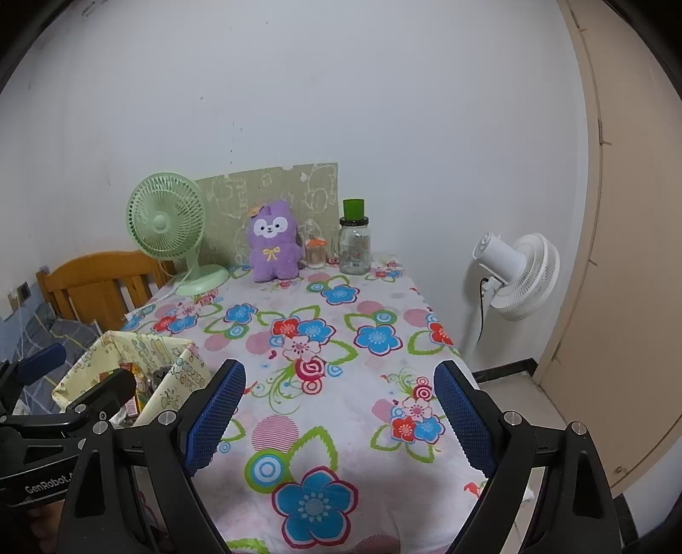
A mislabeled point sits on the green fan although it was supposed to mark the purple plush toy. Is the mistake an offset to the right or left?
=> left
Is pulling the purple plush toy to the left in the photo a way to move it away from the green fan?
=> no
